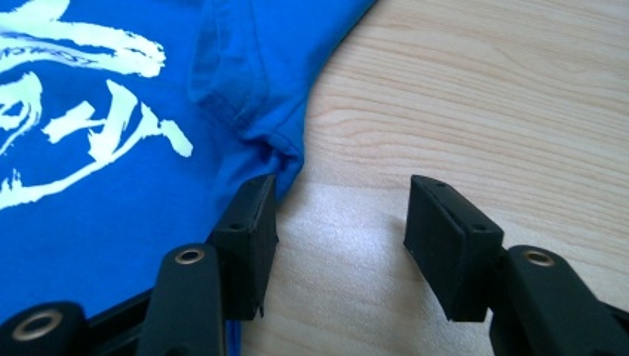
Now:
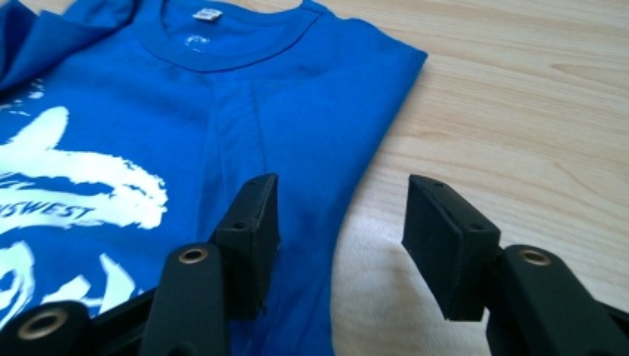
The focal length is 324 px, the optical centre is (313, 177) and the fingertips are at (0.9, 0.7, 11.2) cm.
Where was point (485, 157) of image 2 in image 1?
[441, 42]
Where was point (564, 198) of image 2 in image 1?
[501, 70]
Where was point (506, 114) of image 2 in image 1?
[461, 16]
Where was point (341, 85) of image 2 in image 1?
out of view
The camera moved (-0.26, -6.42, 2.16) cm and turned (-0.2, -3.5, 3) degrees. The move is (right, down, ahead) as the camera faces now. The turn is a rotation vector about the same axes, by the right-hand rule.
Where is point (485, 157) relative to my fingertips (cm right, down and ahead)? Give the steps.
Match in image 1: (441, 42)
Lens distortion: small
Corrected for the turn = (441, 42) rotated by (0.2, 3.5, -3) degrees = (457, 30)
Shift in y = 30 − 157 = -127 px
Pixels from centre = 30 − 177 = -147 px
Depth = (focal length × move down − pixels from centre × move ahead) / shift = (324 × (-6.42) − (-147) × 2.16) / (-127) = (-2080.08 − (-317.52)) / (-127) = -1762.56 / (-127) = 13.9 cm
Right of the camera = (x − centre x) × depth / focal length = (485 − 313) × 13.9 / 324 = 7.4 cm
Down from the camera = (y − centre y) × depth / focal length = (157 − 177) × 13.9 / 324 = -0.9 cm
Offset = (right, down, depth) − fingertips = (7.4, -0.9, 13.9) − (0.9, 0.7, 11.2) = (6.5, -1.6, 2.7) cm
Would closing now pinch that exact spot? no
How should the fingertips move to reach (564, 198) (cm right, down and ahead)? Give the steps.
Match in image 1: (501, 70)
Lens distortion: small
Corrected for the turn = (501, 70) rotated by (0.2, 3.5, -3) degrees = (522, 54)
Shift in y = 54 − 198 = -144 px
Pixels from centre = 54 − 177 = -123 px
Depth = (focal length × move down − pixels from centre × move ahead) / shift = (324 × (-6.42) − (-123) × 2.16) / (-144) = (-2080.08 − (-265.68)) / (-144) = -1814.4 / (-144) = 12.6 cm
Right of the camera = (x − centre x) × depth / focal length = (564 − 313) × 12.6 / 324 = 9.8 cm
Down from the camera = (y − centre y) × depth / focal length = (198 − 177) × 12.6 / 324 = 0.8 cm
Offset = (right, down, depth) − fingertips = (9.8, 0.8, 12.6) − (0.9, 0.7, 11.2) = (8.9, 0.1, 1.4) cm
Would closing now pinch that exact spot? no
